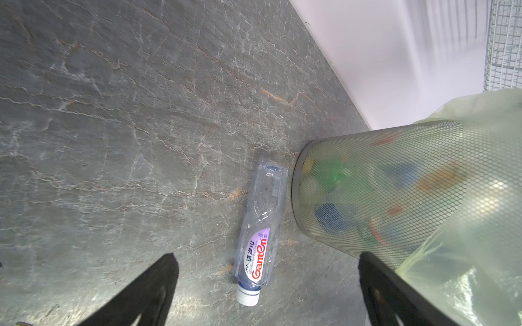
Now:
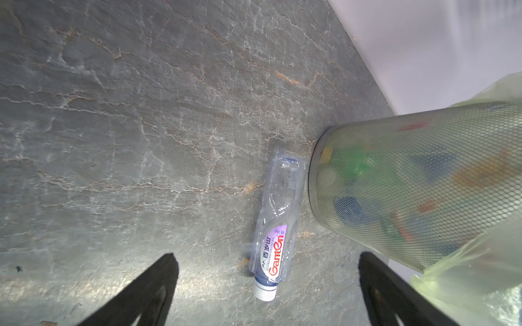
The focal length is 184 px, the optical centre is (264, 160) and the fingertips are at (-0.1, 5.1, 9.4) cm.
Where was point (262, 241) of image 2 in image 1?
[246, 245]
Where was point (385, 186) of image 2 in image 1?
[359, 192]
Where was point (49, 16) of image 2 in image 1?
[56, 29]
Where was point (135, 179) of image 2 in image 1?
[124, 180]
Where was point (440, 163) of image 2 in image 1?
[405, 171]
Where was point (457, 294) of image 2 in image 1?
[421, 286]
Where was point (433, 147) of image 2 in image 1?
[399, 158]
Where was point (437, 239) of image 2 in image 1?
[403, 238]
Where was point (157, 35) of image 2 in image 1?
[153, 51]
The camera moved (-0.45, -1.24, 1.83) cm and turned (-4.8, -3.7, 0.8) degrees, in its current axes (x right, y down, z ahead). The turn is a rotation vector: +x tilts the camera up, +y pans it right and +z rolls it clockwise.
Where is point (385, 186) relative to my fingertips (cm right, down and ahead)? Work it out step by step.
Match in image 1: (359, 192)
Lens distortion: small
With the camera's turn undone = (359, 192) rotated by (4.8, 3.7, -0.8) degrees = (374, 176)
Shift in x = 374 − 385 = -11 px
Pixels from centre = 374 − 264 = 110 px
Depth = (focal length × move right − pixels from centre × move ahead) / shift = (184 × (-0.45) − 110 × 1.83) / (-11) = (-82.8 − 201.3) / (-11) = -284.1 / (-11) = 25.8 cm
Right of the camera ≈ 17.1 cm
Down from the camera ≈ 3.4 cm
Offset = (right, down, depth) − fingertips = (17.1, 3.4, 25.8) − (-0.1, 5.1, 9.4) = (17.2, -1.7, 16.4) cm
Between the fingers? no
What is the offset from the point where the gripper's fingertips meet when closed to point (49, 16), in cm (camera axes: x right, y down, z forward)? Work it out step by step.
Match in image 1: (56, 29)
Lens distortion: small
With the camera's turn undone = (56, 29) rotated by (4.8, 3.7, -0.8) degrees = (68, 18)
Shift in x = 68 − 49 = 19 px
Pixels from centre = 68 − 264 = -196 px
Depth = (focal length × move right − pixels from centre × move ahead) / shift = (184 × (-0.45) − (-196) × 1.83) / 19 = (-82.8 − (-358.68)) / 19 = 275.88 / 19 = 14.5 cm
Right of the camera ≈ -17.0 cm
Down from the camera ≈ -10.7 cm
Offset = (right, down, depth) − fingertips = (-17.0, -10.7, 14.5) − (-0.1, 5.1, 9.4) = (-16.9, -15.8, 5.1) cm
Between the fingers? no
